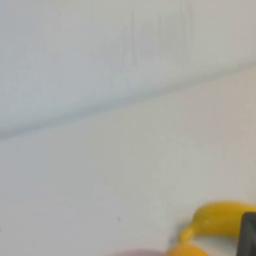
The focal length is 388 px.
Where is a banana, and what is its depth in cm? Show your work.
Location: (221, 218)
Endpoints: (225, 200), (227, 236)
Size in the image = √((227 - 225)² + (236 - 200)²) = 36 px
Real size ≈ 4.3 cm
Distance = focal length × real size / size in the image = 388 × 4.3 / 36 = 46.3 cm
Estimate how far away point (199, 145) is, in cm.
63.7
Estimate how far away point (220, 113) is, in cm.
71.2
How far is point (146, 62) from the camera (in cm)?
75.0
